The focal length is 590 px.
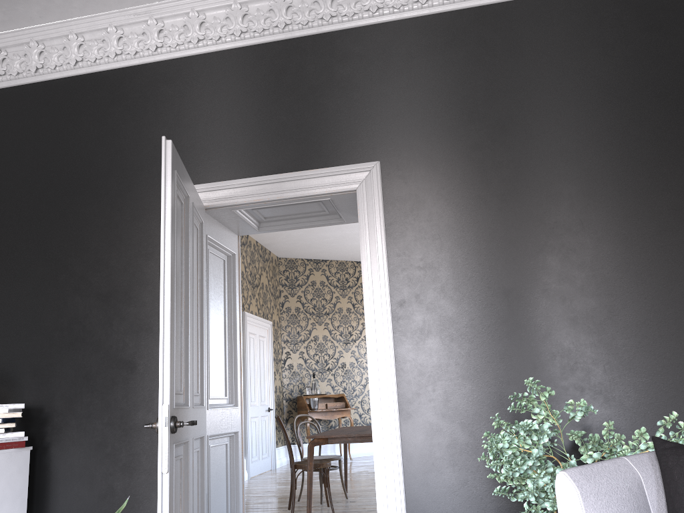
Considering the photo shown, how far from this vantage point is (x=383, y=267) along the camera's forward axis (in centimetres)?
361

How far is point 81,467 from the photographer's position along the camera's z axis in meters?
3.76

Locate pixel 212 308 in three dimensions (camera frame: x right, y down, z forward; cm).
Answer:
(-90, 28, 412)

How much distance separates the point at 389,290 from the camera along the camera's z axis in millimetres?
3605

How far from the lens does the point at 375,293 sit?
11.9ft

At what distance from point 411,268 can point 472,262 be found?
0.37 meters

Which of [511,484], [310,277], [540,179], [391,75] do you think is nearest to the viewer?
[511,484]

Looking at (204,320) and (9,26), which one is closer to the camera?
(204,320)

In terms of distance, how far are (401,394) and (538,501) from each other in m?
1.20

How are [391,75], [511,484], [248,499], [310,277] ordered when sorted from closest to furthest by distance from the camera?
1. [511,484]
2. [391,75]
3. [248,499]
4. [310,277]

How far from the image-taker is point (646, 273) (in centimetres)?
334

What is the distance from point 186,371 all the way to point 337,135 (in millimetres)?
1791

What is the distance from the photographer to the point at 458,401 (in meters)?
3.39

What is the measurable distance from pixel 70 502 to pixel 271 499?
3403mm

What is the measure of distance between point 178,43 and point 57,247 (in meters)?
1.67

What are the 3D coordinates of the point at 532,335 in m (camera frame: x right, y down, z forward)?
(1.09, 0.39, 3.39)

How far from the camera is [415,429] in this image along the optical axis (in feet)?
11.2

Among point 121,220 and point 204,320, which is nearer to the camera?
point 204,320

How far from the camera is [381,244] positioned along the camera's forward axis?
3643 mm

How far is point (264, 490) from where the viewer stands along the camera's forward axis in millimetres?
7594

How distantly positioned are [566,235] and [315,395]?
8067mm

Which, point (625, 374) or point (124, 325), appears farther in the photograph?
point (124, 325)

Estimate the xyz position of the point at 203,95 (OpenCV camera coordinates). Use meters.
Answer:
(-0.97, -1.21, 4.15)
